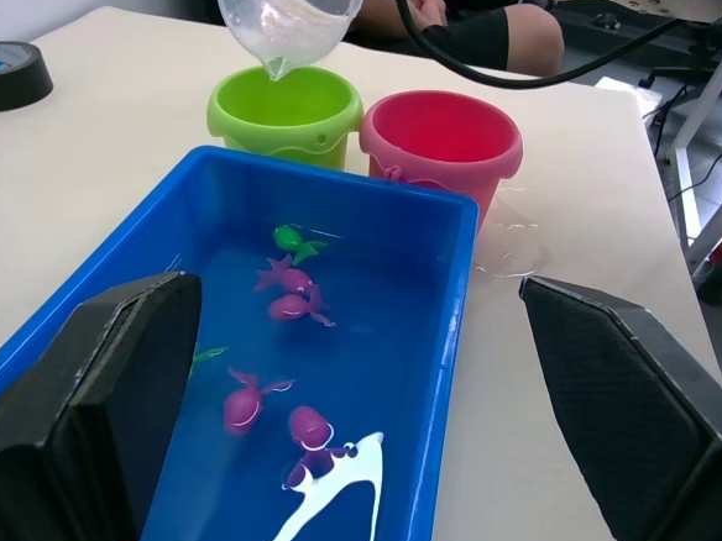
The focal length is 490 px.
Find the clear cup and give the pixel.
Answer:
(291,12)

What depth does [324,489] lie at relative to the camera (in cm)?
23.3

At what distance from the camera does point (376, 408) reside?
265mm

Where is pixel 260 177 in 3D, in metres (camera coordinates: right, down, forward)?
(-0.069, -0.064, 0.329)

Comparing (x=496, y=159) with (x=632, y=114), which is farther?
(x=632, y=114)

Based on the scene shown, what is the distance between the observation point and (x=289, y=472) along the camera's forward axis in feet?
0.778

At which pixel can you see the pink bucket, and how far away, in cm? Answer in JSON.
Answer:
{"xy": [440, 138], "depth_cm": 40.7}

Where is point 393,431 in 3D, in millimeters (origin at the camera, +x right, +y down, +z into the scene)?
(17, 84, 257)

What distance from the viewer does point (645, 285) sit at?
0.386 m

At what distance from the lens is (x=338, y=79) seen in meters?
0.402

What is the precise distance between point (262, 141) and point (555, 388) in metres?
0.291

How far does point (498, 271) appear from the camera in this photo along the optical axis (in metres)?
0.381

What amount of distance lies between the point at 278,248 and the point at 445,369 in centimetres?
17.6

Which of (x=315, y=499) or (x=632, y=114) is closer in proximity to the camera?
(x=315, y=499)

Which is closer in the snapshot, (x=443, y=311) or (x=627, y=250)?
(x=443, y=311)

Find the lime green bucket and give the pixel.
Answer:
(286,109)

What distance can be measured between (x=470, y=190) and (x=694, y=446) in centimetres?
28.3

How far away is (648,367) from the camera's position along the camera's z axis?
65 millimetres

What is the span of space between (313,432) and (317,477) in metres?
0.022

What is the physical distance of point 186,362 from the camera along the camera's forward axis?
88 mm
